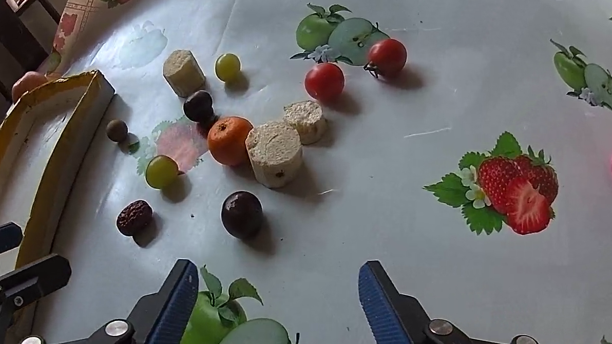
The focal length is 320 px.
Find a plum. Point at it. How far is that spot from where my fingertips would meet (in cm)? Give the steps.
Where the fingertips would meet: at (279, 270), depth ≈ 12.9 cm
Plum: at (241, 214), depth ≈ 18.4 cm
Ahead = object depth - fingertip depth = 18.4 - 12.9 = 5.5 cm
Right of the fingertips ≈ -2.2 cm
Down from the fingertips ≈ -1.8 cm
Straight-line distance = √(ahead² + right² + down²) = √(5.5² + (-2.2)² + (-1.8)²) = 6.2 cm
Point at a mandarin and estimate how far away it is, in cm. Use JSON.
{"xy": [230, 139], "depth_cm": 20.9}
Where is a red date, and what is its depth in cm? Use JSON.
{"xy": [134, 216], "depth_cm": 21.1}
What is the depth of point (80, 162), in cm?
28.0
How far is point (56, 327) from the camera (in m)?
0.194
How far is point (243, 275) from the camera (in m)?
0.181
